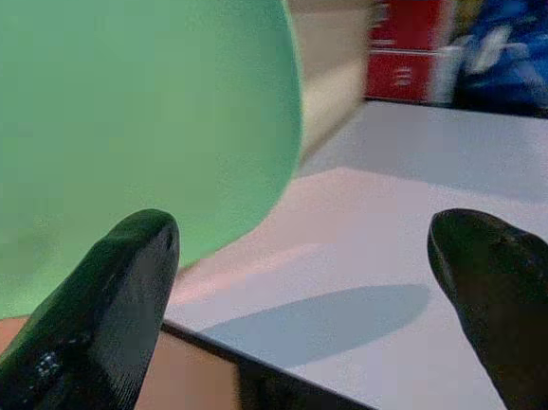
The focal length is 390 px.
Relative to the camera, point <325, 237> sits at a depth of 387 mm.
Point <325, 237> and point <284, 334> sit about 127 mm from each other.
Of point <488, 0> and point <339, 395>, the one sitting further away is point <488, 0>.
In this image, the depth of point <215, 286> is roughly 333 mm.
Point <535, 372> has a depth from the camera of 68 mm.
In terms of distance to the camera, between point <116, 403> and point <284, 334> the larger belongs to point <284, 334>.
